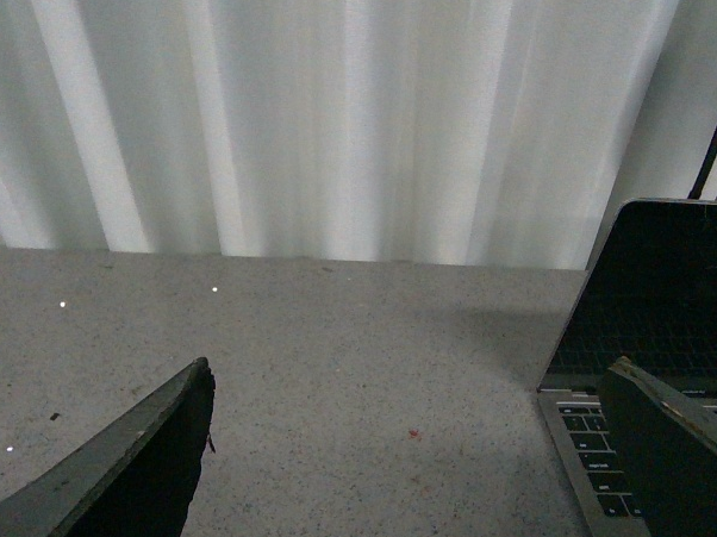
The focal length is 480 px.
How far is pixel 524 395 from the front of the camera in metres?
0.438

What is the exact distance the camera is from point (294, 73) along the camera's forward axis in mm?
538

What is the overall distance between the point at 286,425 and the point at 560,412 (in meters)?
0.241

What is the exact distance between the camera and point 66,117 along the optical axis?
571 millimetres

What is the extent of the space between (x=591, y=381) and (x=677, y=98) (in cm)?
36.6

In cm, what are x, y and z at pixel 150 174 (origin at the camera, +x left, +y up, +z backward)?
(26.3, 11.9, -60.3)

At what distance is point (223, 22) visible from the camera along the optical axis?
489 mm

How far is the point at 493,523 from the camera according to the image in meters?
0.327

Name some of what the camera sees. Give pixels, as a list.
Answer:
- laptop [650,342]

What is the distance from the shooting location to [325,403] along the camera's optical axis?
0.420 m

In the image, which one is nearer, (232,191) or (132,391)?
(132,391)

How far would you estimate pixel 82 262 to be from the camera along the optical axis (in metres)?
0.617

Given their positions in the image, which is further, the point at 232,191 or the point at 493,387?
the point at 232,191

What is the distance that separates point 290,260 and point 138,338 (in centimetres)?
22.1

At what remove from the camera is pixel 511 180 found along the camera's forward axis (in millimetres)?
596

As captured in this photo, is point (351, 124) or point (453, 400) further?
point (351, 124)

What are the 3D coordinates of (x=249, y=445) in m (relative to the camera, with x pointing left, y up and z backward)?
(0.087, -0.142, -0.379)

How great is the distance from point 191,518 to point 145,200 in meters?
0.419
